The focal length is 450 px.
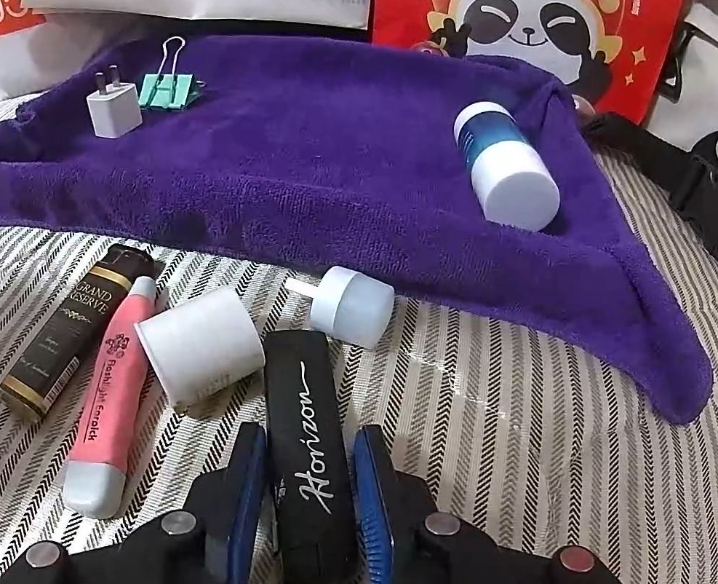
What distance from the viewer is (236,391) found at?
0.437 feet

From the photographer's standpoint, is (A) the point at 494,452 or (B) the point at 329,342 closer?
(A) the point at 494,452

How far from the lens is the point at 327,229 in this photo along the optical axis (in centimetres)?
14.8

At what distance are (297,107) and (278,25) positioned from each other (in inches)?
3.73

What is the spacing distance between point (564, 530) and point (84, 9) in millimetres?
402

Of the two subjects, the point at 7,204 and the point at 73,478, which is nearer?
the point at 73,478

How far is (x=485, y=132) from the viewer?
0.20m

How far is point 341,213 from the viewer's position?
145 millimetres

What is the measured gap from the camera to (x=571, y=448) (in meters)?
0.13

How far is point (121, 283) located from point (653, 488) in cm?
20.5

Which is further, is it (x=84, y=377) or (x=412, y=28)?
(x=412, y=28)

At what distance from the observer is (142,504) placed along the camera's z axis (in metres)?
0.10

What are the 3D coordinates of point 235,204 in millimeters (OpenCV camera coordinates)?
(-42, -30, 148)

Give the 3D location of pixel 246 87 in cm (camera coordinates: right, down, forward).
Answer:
(-7.7, -14.9, 29.2)

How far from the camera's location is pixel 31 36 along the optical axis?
26.7 centimetres

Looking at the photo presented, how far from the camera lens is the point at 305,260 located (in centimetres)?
15.8

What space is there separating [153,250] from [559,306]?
0.529 ft
